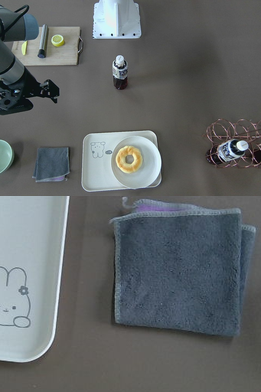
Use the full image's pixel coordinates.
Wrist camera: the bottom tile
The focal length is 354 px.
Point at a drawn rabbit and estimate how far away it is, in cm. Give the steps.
Position in the image: (7, 298)
Opposite edges: (2, 325), (5, 268)
Size in the image = √((5 - 2)² + (325 - 268)²) = 57 px
True size ≈ 6.1 cm
Distance = focal length × true size / size in the image = 354 × 6.1 / 57 = 37.9 cm
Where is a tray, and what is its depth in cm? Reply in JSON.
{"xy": [15, 209], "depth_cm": 37.7}
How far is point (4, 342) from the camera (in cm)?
36.9
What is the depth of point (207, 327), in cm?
34.3
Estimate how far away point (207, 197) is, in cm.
36.0
